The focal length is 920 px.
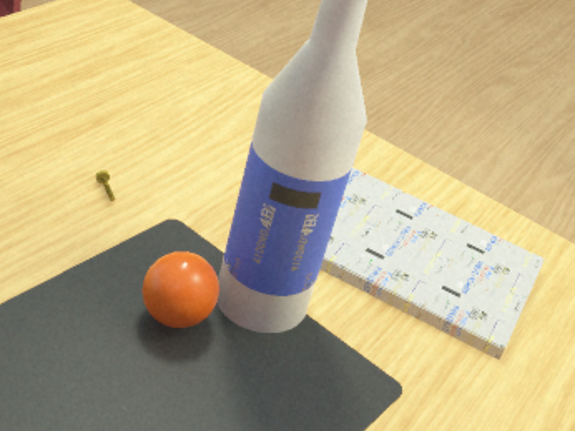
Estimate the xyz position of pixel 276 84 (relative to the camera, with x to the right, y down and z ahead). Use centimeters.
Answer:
(-0.8, -9.0, 63.4)

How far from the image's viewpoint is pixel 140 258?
769 mm

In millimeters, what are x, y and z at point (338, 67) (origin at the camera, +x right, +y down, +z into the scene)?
(34, -98, 611)

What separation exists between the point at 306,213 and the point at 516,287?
262 millimetres

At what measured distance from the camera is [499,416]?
2.355 ft

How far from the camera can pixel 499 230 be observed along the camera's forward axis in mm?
916

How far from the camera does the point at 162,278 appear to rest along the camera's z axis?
2.249 feet

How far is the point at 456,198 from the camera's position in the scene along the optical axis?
94.4cm

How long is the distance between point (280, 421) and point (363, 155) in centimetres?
37.7

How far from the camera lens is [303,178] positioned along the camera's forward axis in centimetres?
64.2

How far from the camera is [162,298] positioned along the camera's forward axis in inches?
26.91

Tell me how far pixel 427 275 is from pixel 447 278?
0.061 feet

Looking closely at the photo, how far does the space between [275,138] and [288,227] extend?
7.0 cm

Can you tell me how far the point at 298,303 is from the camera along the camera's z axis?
726 mm

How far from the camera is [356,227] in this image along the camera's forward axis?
84.6 cm

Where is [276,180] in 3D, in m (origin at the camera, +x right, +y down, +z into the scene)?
(-0.007, -0.024, 0.648)
